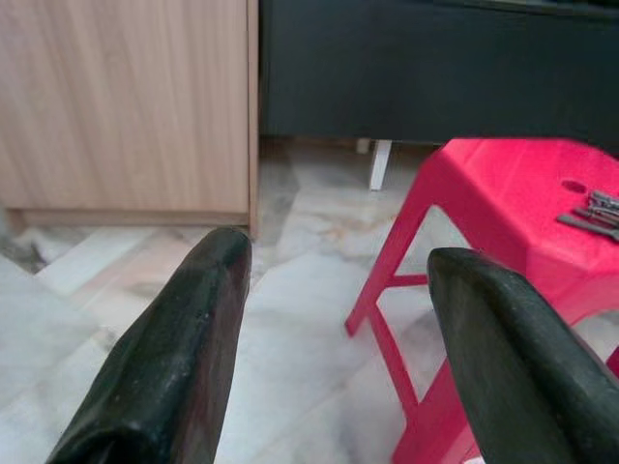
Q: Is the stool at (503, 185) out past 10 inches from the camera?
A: Yes
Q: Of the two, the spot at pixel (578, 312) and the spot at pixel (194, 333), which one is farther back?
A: The spot at pixel (578, 312)
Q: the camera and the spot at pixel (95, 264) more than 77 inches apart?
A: No
